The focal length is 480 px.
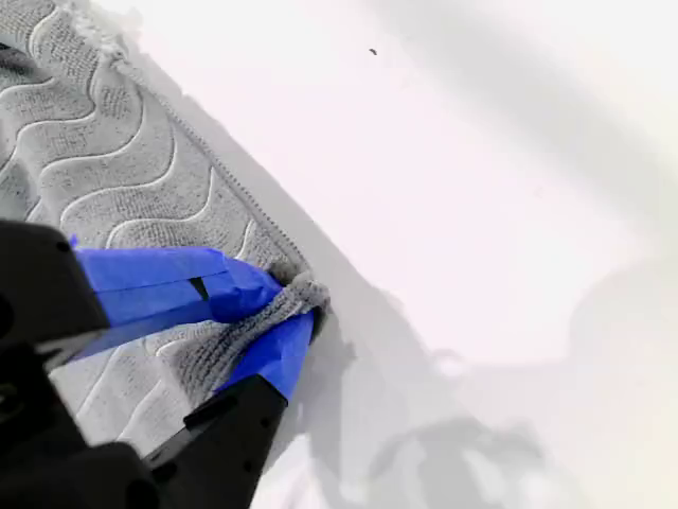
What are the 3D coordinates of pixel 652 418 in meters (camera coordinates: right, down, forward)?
(0.092, 0.048, 0.142)

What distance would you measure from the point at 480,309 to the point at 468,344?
0.01 metres

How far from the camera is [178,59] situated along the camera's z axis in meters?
0.18

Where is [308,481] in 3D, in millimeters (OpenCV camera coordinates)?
(-14, 93, 198)

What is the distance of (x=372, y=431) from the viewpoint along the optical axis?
17.8 centimetres

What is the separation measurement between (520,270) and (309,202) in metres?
0.07

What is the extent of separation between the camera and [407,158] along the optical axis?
0.505ft

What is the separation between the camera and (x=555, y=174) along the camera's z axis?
0.459 feet

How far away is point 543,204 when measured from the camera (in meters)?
0.14

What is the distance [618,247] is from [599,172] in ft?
0.07

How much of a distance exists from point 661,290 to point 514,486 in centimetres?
8.0

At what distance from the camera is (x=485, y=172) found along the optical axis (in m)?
0.15

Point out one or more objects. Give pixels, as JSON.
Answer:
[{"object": "towel", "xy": [107, 148]}]

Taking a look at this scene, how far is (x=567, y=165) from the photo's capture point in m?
0.14

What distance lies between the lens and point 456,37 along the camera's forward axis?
140mm
